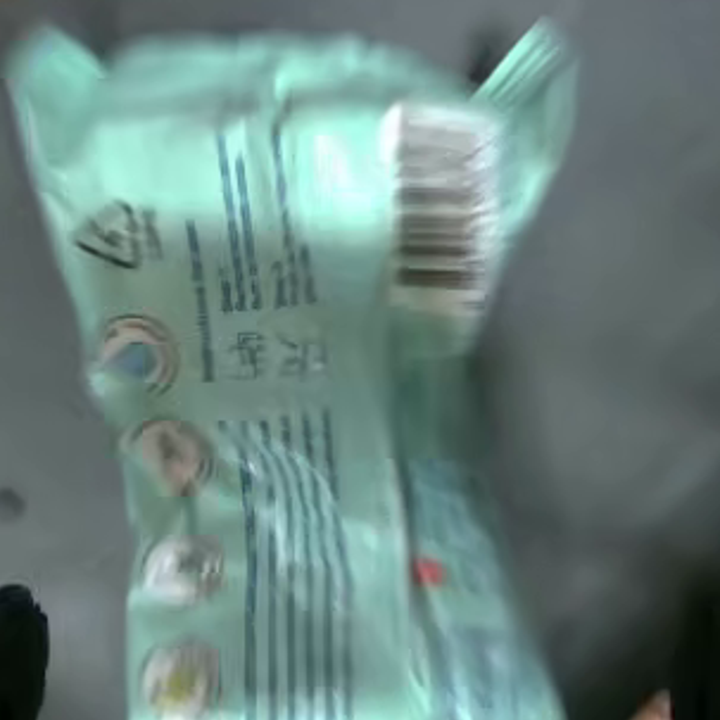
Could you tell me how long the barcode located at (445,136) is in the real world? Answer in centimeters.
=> 3.0 centimeters
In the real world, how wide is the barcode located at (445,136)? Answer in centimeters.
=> 1.5 centimeters
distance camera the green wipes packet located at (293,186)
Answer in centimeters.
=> 10.9 centimeters
